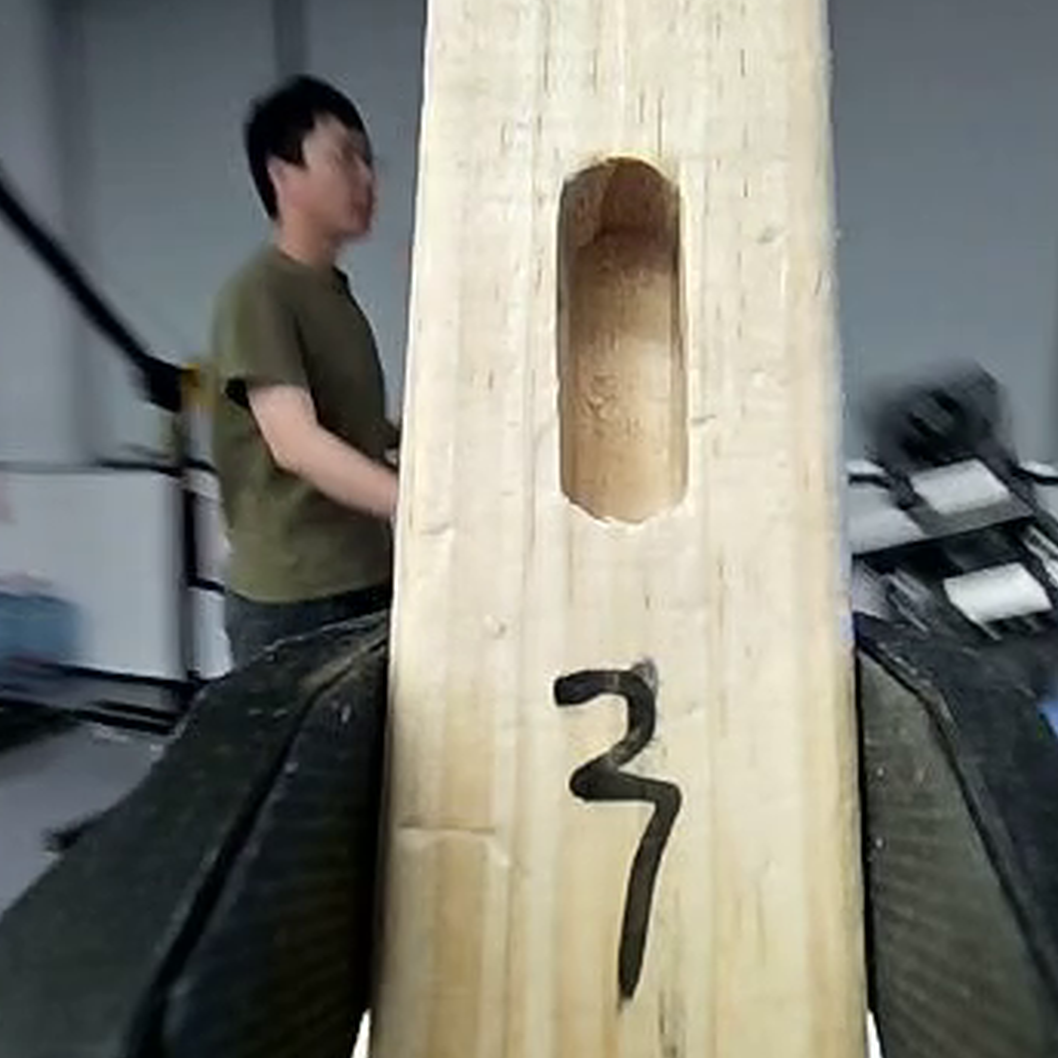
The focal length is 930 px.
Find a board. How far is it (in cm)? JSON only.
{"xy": [619, 1044], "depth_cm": 7.4}
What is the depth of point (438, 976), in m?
0.075
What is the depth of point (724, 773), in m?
0.078
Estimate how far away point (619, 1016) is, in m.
0.074
